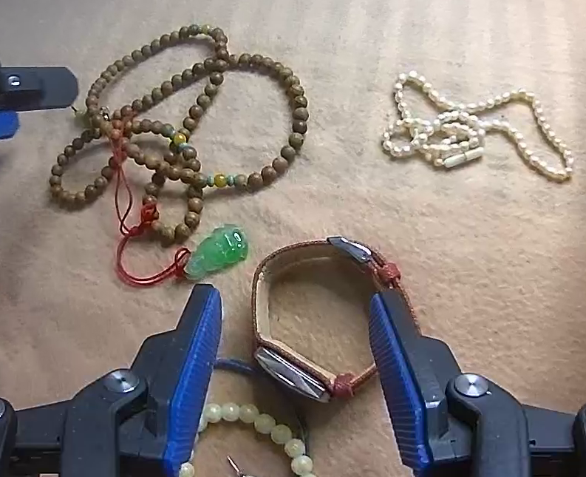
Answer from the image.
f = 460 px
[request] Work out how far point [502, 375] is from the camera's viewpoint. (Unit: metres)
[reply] 0.152
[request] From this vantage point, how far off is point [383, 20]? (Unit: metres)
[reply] 0.209
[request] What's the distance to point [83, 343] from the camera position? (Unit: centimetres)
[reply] 19.1
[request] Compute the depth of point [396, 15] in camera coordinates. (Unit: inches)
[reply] 8.2
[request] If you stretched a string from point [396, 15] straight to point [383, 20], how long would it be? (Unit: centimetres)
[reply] 0.7
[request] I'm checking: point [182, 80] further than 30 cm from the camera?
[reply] No.
